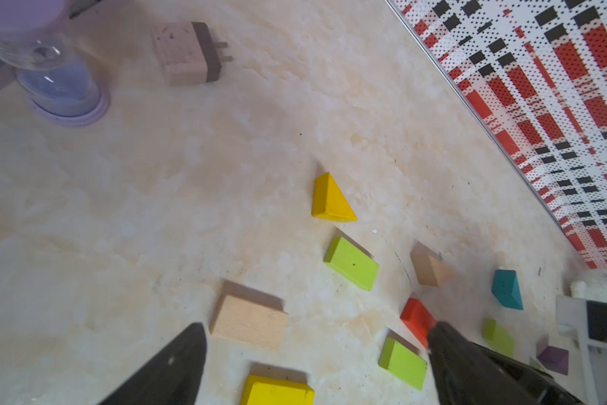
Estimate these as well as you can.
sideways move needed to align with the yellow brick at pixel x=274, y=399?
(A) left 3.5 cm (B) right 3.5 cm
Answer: A
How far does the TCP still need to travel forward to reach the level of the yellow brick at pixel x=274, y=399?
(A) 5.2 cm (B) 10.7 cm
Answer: A
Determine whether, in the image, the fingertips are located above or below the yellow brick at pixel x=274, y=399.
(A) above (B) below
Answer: A
